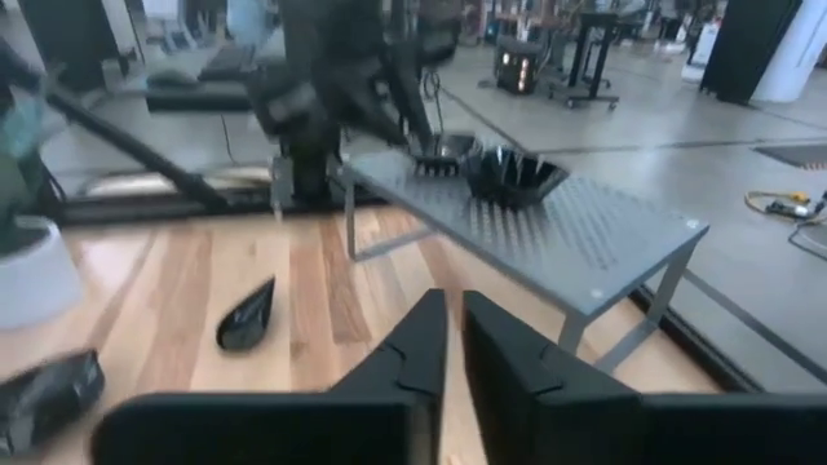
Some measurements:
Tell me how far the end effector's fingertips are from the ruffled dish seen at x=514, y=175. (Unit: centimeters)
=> Distance is 33 cm.
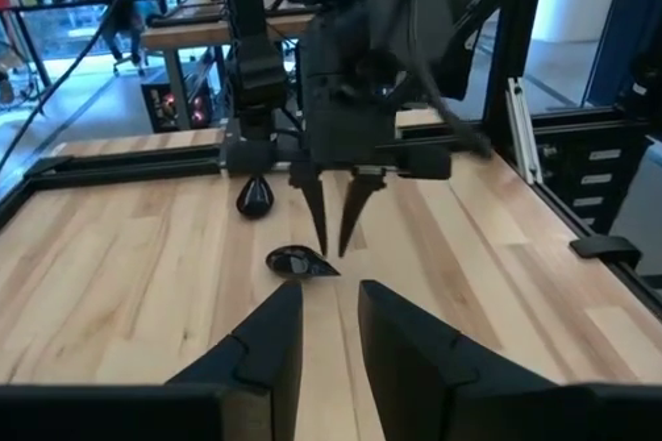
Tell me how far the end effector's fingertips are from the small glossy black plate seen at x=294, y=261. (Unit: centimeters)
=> Distance is 35 cm.
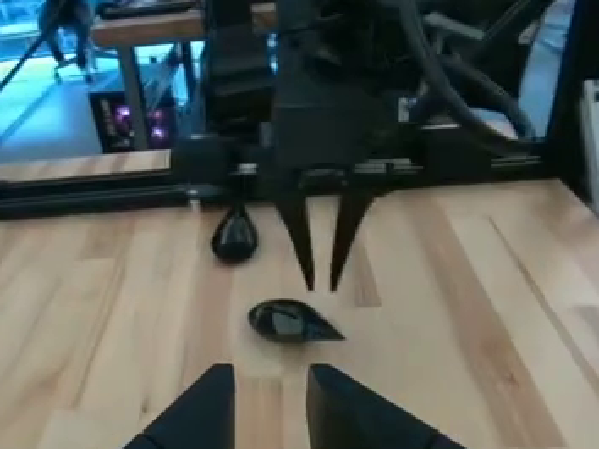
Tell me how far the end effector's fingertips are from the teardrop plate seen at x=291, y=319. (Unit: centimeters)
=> Distance is 35 cm.
